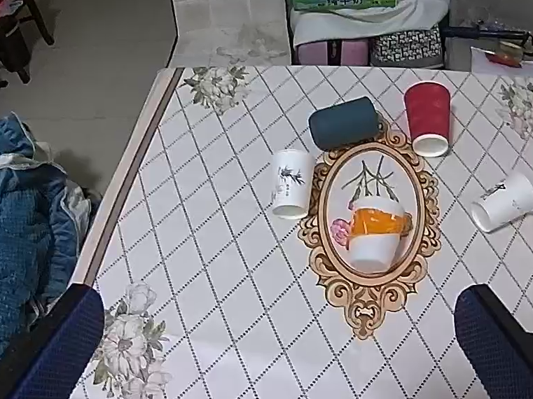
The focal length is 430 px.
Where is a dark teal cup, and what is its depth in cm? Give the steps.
Pixel: (342, 122)
Edges: (311, 135), (380, 114)
Span in the image = sqrt((380 - 311)**2 + (135 - 114)**2) = 72 px
Real span ~ 11.8 cm
Distance = focal length * real span / span in the image = 430 * 11.8 / 72 = 70.5 cm
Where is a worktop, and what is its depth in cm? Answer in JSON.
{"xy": [246, 358], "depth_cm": 51.6}
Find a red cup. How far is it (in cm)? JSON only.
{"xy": [428, 117], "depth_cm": 67.0}
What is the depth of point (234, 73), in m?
0.872
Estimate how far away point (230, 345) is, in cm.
53.0
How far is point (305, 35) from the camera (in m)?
1.359
